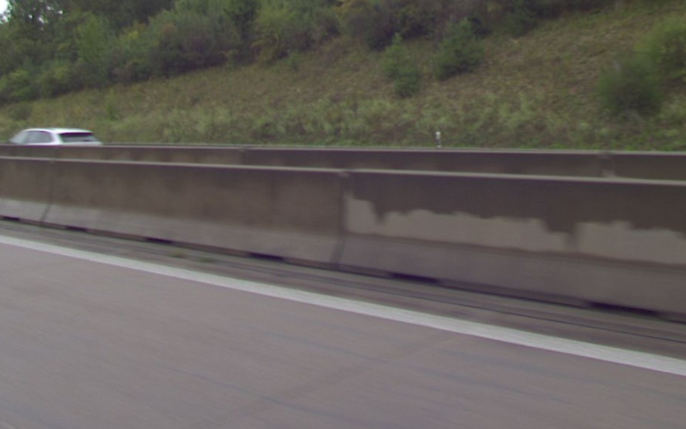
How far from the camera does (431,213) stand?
7471 mm

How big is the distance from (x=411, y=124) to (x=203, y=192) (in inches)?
1068

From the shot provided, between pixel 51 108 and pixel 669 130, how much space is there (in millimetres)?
54497

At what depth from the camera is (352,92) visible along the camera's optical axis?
41818 millimetres

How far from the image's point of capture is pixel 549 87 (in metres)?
33.6

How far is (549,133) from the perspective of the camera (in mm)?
30966

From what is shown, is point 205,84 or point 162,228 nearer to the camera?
point 162,228

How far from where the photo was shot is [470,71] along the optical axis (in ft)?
123

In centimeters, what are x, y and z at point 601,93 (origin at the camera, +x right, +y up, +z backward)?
(1001, 460, -3000)

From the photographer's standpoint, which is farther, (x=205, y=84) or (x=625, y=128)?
(x=205, y=84)

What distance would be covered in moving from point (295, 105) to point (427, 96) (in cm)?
915

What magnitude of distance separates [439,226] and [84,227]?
19.5 ft

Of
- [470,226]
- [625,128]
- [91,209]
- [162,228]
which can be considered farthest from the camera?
[625,128]

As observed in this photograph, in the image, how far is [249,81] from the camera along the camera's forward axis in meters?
49.9

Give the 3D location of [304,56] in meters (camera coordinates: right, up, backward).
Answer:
(-2.51, 10.01, -49.50)

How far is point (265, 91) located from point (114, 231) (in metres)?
37.4

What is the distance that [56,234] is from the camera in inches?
454

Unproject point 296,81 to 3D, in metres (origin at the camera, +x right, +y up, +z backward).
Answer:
(-2.79, 7.83, -46.30)

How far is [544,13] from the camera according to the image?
3964 centimetres

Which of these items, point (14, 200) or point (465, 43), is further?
point (465, 43)

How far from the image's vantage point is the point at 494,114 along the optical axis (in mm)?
33840

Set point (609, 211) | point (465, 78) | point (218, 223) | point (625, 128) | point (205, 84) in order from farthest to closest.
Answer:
point (205, 84), point (465, 78), point (625, 128), point (218, 223), point (609, 211)

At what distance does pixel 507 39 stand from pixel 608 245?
34336 millimetres
